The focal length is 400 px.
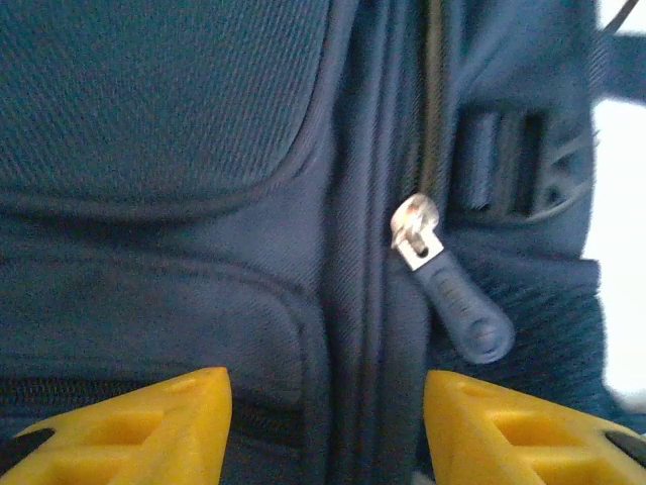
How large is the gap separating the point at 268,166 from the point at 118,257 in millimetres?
46

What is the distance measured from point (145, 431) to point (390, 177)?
7.7 centimetres

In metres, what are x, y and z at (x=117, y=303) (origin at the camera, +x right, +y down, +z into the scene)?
(-0.053, 0.015, 0.103)

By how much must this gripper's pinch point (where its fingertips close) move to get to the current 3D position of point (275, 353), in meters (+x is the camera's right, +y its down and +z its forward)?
(-0.013, -0.006, 0.010)

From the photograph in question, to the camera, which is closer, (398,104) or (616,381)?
(398,104)

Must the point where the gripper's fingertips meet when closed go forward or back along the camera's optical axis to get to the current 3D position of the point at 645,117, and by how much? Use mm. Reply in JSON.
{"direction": "forward", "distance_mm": 47}

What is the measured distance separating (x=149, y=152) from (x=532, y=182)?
0.096 m

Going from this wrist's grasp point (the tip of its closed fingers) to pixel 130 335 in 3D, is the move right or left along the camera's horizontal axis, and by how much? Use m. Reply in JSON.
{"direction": "left", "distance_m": 0.051}

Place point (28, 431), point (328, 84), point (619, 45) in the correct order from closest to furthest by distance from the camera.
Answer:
point (28, 431) → point (328, 84) → point (619, 45)

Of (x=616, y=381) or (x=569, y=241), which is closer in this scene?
(x=569, y=241)

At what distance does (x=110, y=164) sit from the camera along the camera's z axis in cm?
9.6

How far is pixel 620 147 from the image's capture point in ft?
0.465

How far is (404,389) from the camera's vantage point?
10.5cm

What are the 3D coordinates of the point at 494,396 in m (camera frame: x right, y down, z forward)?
(0.033, 0.029, 0.076)

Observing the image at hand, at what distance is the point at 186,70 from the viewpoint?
96mm

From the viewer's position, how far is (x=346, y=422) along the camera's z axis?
4.21 inches

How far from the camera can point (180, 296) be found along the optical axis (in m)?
0.103

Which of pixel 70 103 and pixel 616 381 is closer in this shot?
pixel 70 103

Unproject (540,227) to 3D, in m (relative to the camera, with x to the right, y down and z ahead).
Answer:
(0.057, -0.004, 0.104)

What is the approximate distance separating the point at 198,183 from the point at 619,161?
145 mm

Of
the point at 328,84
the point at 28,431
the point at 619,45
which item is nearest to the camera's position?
the point at 28,431

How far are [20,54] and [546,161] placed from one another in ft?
0.438

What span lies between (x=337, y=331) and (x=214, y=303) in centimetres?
3.3

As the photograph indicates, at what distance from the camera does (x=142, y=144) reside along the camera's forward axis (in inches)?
3.80

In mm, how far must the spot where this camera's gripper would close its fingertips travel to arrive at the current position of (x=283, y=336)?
18

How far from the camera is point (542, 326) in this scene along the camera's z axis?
0.331ft

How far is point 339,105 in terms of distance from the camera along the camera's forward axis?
10.2 centimetres
